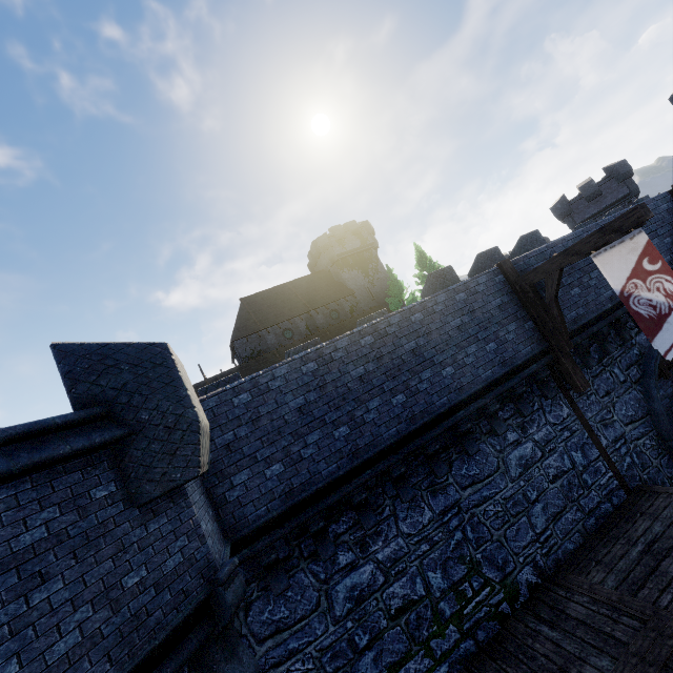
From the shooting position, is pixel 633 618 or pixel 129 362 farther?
pixel 633 618

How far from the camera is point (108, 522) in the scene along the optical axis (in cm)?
363

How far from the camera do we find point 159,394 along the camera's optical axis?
4.30m

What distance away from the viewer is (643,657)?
5.28 meters

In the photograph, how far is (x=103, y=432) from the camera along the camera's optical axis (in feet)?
12.7

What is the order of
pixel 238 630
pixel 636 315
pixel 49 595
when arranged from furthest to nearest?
pixel 636 315, pixel 238 630, pixel 49 595

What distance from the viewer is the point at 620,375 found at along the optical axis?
10195mm

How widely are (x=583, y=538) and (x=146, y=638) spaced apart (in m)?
9.43

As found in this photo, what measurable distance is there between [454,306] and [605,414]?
18.2ft

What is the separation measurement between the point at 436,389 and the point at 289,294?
34.0 m

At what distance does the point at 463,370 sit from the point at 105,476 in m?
7.21

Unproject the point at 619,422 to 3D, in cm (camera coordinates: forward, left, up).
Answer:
(963, -811, -245)

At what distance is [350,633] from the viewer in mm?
6340

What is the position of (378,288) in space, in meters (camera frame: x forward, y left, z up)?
(41.94, -5.18, 5.96)

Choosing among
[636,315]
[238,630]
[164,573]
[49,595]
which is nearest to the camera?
[49,595]

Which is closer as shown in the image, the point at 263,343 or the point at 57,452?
the point at 57,452

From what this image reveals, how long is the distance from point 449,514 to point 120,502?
6550 mm

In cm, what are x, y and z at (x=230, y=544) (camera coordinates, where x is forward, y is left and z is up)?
(572, 180, -353)

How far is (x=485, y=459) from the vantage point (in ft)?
26.8

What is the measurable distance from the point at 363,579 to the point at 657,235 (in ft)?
49.0

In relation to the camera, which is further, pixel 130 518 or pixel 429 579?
pixel 429 579

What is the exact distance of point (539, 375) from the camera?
8.99 meters

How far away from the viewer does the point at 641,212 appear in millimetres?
6363
